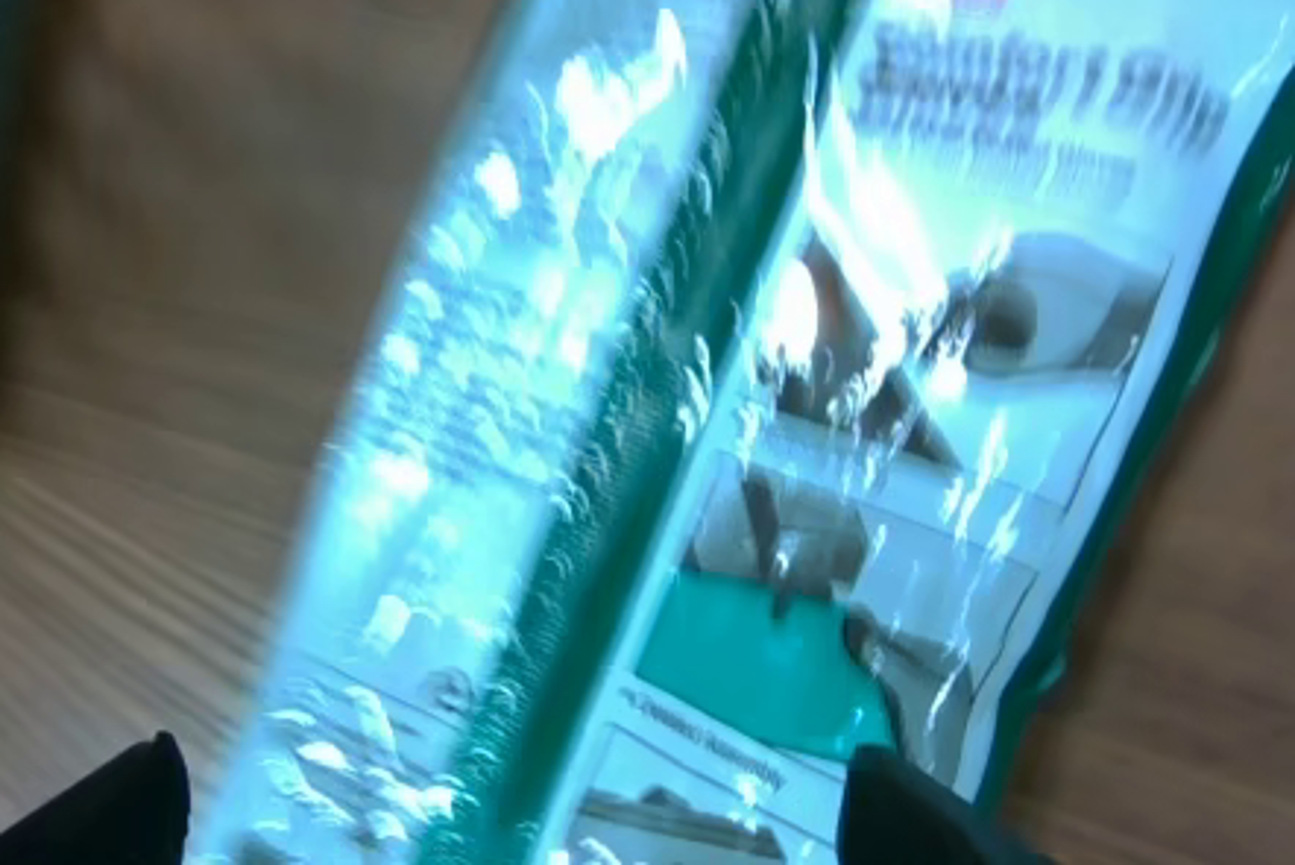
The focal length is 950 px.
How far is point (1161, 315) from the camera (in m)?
0.131
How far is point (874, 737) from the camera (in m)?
0.136
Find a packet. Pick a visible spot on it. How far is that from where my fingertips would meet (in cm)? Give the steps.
Where the fingertips would meet: pixel (510, 789), depth: about 9.5 cm
Packet: pixel (895, 338), depth: about 14.3 cm
Forward = object depth - fingertip depth = 14.3 - 9.5 = 4.8 cm
Right of the fingertips: about 5.8 cm
Down from the fingertips: about -5.0 cm
Straight-line distance = sqrt(forward^2 + right^2 + down^2) = sqrt(4.8^2 + 5.8^2 + (-5.0)^2) = 9.0 cm
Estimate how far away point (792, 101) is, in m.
0.157
